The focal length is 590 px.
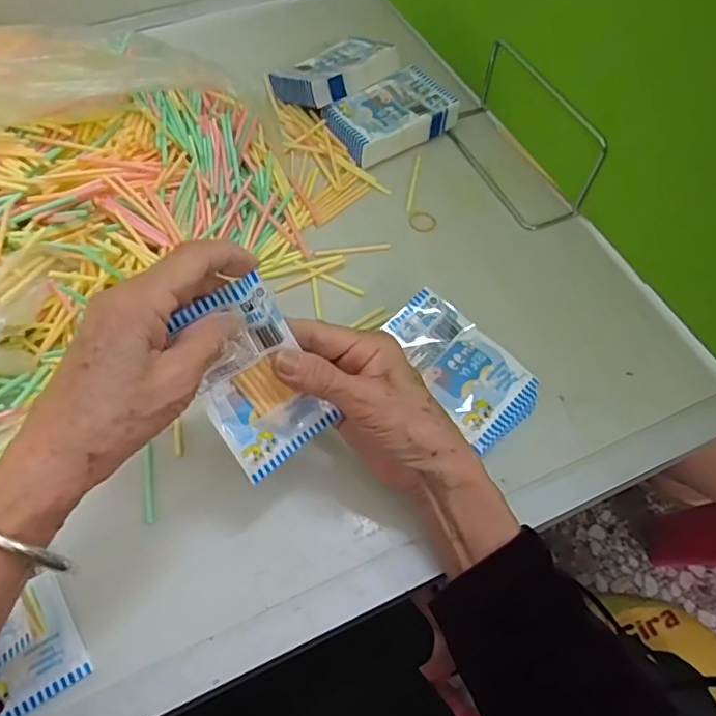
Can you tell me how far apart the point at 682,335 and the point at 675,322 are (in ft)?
0.03

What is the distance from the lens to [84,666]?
1.062 ft

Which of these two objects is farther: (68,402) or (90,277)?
(90,277)

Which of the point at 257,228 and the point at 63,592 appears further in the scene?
the point at 257,228

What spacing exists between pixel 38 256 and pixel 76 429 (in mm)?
226

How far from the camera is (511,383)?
1.322 feet

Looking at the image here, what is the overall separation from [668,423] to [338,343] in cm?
26.7

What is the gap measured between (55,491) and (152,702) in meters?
0.16

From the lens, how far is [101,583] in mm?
344

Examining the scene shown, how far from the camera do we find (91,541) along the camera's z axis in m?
0.35

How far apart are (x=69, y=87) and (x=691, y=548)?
0.96m

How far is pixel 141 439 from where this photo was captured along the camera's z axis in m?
0.25

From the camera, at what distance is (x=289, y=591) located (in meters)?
0.36

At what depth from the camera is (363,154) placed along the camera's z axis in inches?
19.96

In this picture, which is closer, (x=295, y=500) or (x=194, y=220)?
(x=295, y=500)

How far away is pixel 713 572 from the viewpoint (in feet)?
2.87

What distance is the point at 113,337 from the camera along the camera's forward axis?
24.3 centimetres

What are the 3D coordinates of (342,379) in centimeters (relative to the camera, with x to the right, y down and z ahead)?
(-0.9, 1.1, 31.6)

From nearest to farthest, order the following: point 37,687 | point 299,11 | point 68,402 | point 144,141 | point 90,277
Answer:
point 68,402 < point 37,687 < point 90,277 < point 144,141 < point 299,11

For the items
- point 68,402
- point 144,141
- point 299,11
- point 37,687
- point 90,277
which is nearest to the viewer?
point 68,402

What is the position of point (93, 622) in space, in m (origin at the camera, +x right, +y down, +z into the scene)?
(-0.151, 0.150, 0.335)

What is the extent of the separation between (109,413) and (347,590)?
0.635 ft

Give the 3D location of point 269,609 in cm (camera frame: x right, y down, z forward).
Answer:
(-5.2, 14.8, 35.1)
